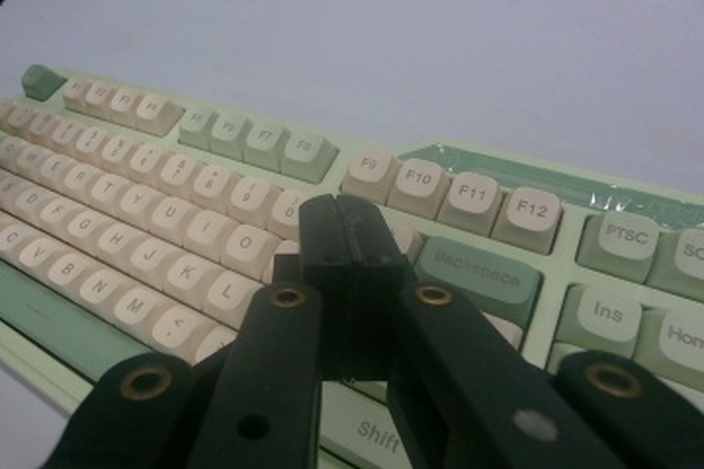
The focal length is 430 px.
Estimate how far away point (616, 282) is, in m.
0.124
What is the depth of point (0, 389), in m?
0.171
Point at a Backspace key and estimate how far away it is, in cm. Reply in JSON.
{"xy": [478, 268], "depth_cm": 13.0}
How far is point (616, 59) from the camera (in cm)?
22.5
